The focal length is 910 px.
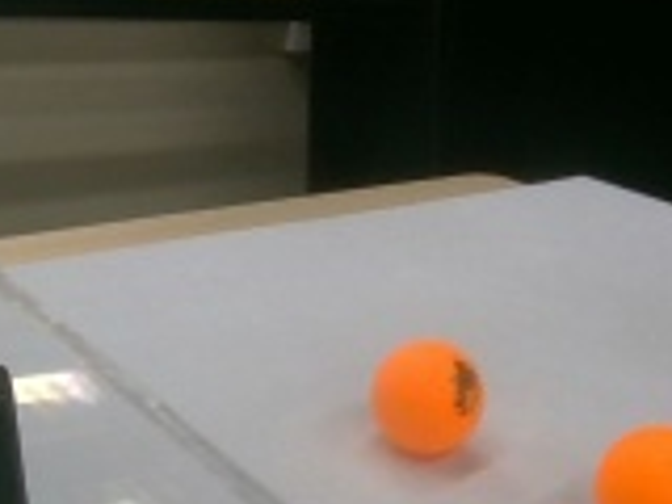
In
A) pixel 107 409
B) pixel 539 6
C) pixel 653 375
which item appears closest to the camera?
pixel 107 409

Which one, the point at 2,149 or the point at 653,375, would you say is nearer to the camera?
the point at 653,375

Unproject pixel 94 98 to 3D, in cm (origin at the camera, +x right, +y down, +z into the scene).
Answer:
(-42.5, -26.7, 166.2)

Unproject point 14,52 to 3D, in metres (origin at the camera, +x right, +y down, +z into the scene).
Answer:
(-0.525, -0.323, 1.551)

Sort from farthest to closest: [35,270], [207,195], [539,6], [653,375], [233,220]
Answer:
1. [207,195]
2. [539,6]
3. [233,220]
4. [35,270]
5. [653,375]

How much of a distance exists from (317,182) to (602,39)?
1.916 ft

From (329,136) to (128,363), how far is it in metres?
1.263

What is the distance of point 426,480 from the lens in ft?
1.008

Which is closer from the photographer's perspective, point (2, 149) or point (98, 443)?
point (98, 443)

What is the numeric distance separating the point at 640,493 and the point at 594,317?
0.695 feet

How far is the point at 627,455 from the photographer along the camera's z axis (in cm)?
26.6

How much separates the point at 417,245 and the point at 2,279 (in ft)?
1.084

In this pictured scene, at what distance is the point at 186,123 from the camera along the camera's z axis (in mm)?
1796

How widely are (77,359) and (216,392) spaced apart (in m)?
0.153

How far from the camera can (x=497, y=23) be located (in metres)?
1.411

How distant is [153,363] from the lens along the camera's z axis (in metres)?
0.370

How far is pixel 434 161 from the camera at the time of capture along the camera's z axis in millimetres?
1586

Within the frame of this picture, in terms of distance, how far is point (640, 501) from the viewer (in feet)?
0.847

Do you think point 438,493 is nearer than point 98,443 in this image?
No

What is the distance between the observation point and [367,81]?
157.2cm

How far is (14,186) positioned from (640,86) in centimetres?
104.6

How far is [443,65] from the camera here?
1.540 m

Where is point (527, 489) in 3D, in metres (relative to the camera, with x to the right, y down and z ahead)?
(0.066, 0.082, 0.306)
